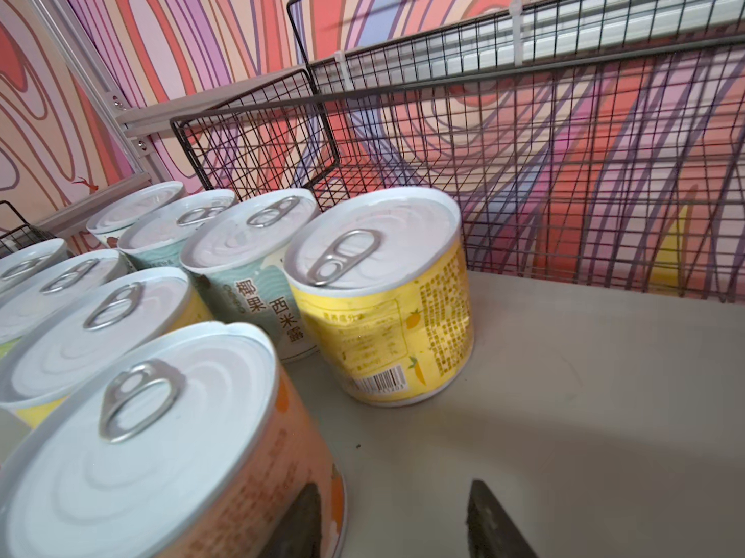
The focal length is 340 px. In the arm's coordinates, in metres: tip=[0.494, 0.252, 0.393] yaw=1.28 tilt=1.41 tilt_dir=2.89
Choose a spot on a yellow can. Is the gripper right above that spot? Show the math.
Yellow can: pixel (375, 262)
Spot straight below the gripper: (403, 546)
Gap right in the picture ≈ 0.004 m
Gap up in the picture ≈ 0.066 m
Picture right, in the arm's axes = (cos(yaw), sin(yaw)) = (cos(1.28), sin(1.28)) = (0.287, 0.958)
Picture up, in the arm's axes = (-sin(yaw), cos(yaw)) = (-0.958, 0.287)
Move = gap right × picture right + gap up × picture up = 0.004 × (0.287, 0.958) + 0.066 × (-0.958, 0.287) = (-0.062, 0.023) m
Goal = tip + move = (0.494, 0.252) + (-0.062, 0.023) = (0.432, 0.275) m
Distance to move = √((-0.062)² + 0.023²) = 0.066 m
Lined up (within 0.02 m)? 0.066 ≥ 0.02, so no
